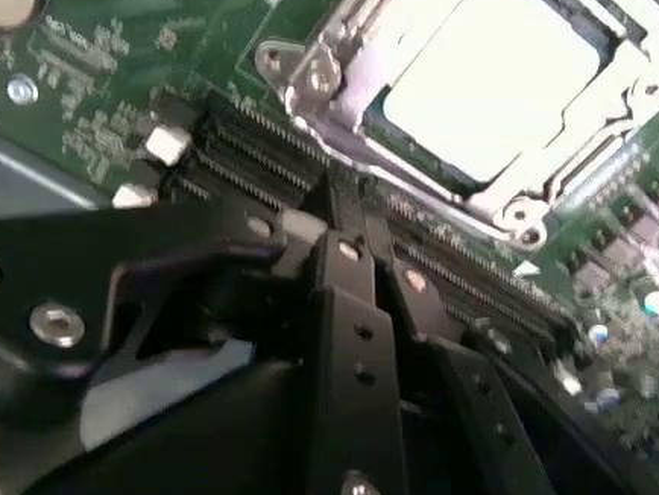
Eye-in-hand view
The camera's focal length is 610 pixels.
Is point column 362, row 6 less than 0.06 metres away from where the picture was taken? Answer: no
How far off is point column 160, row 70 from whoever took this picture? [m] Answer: about 0.157 metres
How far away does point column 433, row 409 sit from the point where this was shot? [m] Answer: about 0.094 metres
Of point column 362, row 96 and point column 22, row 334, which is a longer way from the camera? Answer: point column 362, row 96
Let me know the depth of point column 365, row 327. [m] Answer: about 0.095 metres
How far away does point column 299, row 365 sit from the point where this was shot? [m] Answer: about 0.088 metres
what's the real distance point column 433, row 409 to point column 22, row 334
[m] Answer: about 0.060 metres
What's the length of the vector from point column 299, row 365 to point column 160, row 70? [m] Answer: about 0.103 metres
